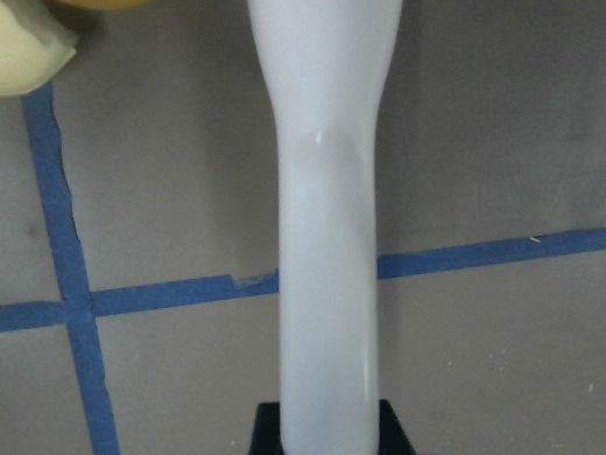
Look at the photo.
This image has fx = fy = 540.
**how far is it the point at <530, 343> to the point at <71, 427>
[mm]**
191 mm.

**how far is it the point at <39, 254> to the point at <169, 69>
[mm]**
75 mm.

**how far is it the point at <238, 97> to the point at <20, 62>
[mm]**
65 mm.

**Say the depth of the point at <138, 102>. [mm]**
171 mm.

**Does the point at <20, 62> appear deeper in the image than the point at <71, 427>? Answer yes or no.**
No.

